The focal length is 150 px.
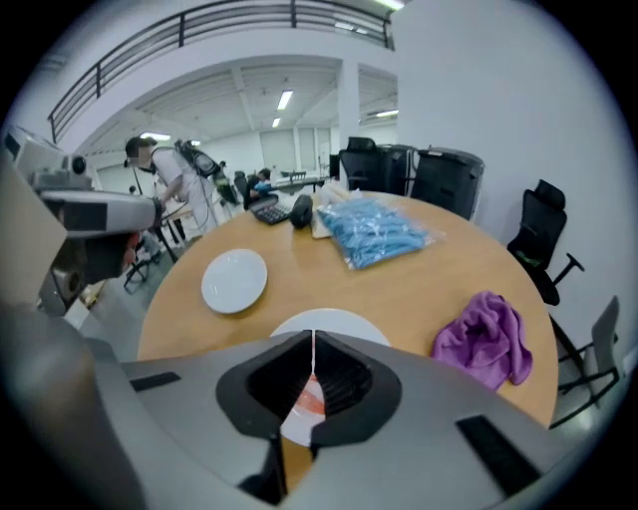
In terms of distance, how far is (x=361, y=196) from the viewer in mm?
479

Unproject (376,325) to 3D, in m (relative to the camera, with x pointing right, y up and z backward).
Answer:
(0.080, -0.090, -0.182)

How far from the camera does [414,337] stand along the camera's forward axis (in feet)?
0.525

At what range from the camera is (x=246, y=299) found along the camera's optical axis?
22.1 cm

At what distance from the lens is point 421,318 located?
17.9 cm

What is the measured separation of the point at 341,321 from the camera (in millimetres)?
182

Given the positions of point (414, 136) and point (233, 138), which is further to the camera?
point (233, 138)

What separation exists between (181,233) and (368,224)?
11.355 feet

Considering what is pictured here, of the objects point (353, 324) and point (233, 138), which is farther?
point (233, 138)

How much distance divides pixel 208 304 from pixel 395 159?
198.7 cm

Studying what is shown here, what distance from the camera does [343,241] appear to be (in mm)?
303

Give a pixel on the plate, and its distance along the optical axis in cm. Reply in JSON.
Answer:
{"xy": [339, 320], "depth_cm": 18.3}

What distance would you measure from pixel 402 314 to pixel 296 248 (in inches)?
9.53

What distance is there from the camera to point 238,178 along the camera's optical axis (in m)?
2.435

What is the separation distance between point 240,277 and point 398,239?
12.45 inches

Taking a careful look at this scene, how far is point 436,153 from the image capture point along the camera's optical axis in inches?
35.84

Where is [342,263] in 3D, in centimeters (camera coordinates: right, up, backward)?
(5.0, -1.2, -28.2)

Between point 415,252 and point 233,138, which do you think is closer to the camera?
point 415,252

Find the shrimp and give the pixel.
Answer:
(307,399)
